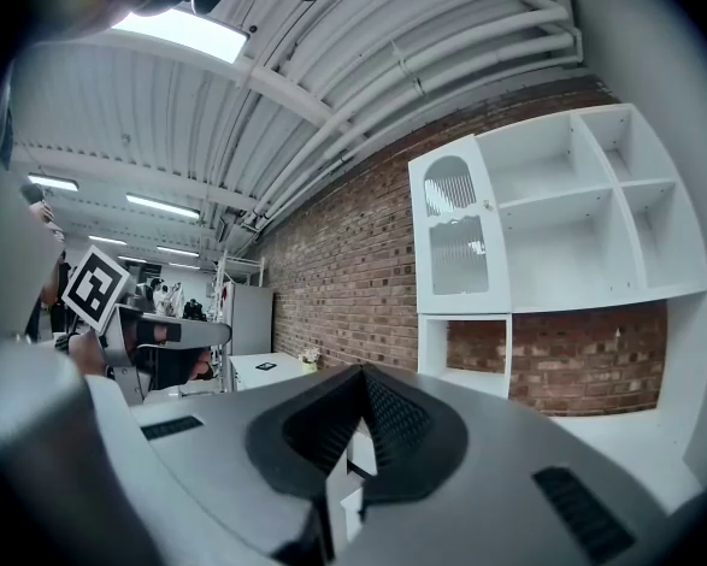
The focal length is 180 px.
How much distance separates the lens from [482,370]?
64.5 centimetres

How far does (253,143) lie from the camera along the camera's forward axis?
1518 mm

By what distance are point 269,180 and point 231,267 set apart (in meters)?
1.47

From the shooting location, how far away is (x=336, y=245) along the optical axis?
149.3cm

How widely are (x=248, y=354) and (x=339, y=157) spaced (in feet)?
7.74

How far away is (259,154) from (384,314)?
2.17 metres

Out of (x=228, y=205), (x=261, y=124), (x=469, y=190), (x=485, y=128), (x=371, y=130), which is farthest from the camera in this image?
(x=228, y=205)

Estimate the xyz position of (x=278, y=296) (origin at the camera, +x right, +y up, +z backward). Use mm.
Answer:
(-965, -181, -2258)

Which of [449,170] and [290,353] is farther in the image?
[290,353]

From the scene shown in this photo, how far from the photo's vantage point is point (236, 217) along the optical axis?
2.88 metres

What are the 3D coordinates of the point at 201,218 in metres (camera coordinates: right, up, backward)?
(-2.919, 1.202, -2.806)

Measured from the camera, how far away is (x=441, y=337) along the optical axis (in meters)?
0.67

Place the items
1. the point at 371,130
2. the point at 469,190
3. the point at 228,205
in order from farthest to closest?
the point at 228,205
the point at 371,130
the point at 469,190

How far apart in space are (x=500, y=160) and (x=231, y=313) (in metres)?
2.58

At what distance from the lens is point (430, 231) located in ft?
1.92

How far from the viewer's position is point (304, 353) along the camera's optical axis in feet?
4.58

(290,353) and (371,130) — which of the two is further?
(290,353)

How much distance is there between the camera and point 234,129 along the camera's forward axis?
1.28m

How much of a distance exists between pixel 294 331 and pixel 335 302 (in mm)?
759

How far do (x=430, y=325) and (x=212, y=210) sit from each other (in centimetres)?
383.5

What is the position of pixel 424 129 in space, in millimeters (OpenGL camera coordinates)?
(480, 1071, -967)

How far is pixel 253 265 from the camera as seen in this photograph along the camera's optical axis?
2643 millimetres
